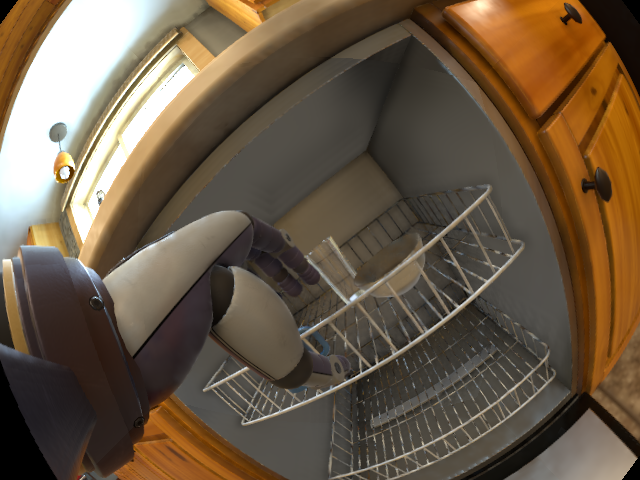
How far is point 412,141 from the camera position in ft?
1.261

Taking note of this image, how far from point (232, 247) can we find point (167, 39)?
1384 millimetres

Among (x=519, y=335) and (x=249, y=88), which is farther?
(x=519, y=335)

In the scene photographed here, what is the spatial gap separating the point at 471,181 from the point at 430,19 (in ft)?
0.772

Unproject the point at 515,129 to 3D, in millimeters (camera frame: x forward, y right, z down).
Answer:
(168, 212, -120)

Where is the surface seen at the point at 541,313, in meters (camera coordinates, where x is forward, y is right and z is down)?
(0.267, 0.398, 0.132)

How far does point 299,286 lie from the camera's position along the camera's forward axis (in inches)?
8.13

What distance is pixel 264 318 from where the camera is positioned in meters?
0.080

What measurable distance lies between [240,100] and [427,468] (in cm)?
74.7

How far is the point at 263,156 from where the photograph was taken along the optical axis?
0.822 ft

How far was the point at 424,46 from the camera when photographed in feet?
0.559

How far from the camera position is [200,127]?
6.43 inches

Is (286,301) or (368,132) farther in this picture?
(286,301)

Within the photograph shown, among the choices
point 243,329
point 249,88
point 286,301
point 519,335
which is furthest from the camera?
point 286,301

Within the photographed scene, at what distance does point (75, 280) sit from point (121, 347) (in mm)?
19

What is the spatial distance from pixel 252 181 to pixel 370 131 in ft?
1.131

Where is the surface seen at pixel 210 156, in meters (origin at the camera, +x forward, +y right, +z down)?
(0.206, -0.110, -0.084)

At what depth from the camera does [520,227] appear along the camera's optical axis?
0.771ft

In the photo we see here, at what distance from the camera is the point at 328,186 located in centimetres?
73.8

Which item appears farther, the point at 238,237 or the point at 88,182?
the point at 88,182

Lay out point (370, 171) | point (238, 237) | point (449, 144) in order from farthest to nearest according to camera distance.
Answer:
point (370, 171)
point (449, 144)
point (238, 237)

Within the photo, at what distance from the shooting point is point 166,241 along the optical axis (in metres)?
0.070

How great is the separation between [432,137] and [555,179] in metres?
0.200
